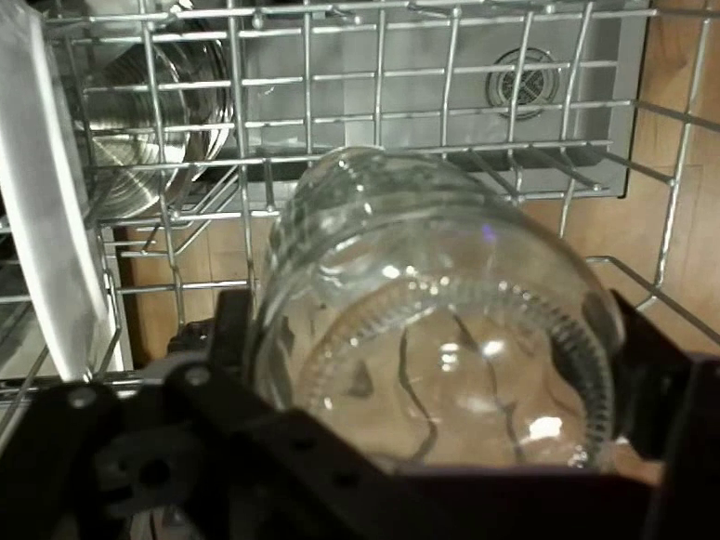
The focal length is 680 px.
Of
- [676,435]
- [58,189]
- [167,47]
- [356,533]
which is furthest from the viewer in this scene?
[167,47]

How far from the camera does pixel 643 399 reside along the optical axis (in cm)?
14.0

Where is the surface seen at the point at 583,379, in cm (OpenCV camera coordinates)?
(4.2, 2.1, 13.6)

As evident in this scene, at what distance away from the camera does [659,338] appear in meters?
0.140

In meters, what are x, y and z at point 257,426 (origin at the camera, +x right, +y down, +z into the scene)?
(-0.015, 0.022, 0.096)

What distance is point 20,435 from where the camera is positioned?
3.82 inches

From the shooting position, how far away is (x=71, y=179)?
240mm

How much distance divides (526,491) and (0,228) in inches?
14.44

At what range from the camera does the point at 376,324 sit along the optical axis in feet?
0.418

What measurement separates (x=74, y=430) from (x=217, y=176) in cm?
35.7

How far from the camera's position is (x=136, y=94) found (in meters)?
0.393

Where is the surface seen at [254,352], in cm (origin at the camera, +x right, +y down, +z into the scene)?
(-2.1, 1.6, 13.3)

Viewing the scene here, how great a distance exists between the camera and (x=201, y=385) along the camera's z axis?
113mm

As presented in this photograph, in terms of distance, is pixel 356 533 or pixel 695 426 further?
pixel 695 426

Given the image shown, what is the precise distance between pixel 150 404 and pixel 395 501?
0.171 feet

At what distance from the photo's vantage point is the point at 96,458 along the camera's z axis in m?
0.100

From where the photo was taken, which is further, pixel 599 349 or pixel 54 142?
pixel 54 142

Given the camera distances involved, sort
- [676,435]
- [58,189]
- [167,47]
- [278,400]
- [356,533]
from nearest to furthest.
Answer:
[356,533] < [676,435] < [278,400] < [58,189] < [167,47]

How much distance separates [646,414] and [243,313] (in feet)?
0.270

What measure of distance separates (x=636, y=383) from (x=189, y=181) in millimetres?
333

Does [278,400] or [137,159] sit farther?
[137,159]

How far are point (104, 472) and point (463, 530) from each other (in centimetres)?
5.8

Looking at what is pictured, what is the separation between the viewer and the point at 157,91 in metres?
0.382
